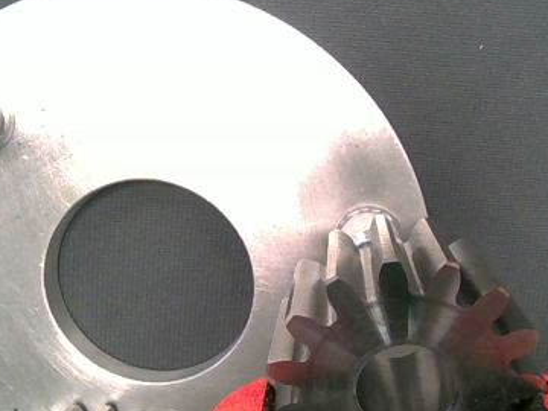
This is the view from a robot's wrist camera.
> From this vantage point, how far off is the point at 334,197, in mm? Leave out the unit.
143
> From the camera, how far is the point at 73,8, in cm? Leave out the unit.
14.3
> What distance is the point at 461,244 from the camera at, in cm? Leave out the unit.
9.1
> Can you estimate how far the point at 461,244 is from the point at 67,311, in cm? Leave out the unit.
11.1
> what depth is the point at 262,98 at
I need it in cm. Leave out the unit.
14.1
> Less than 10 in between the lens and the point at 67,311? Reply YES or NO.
YES
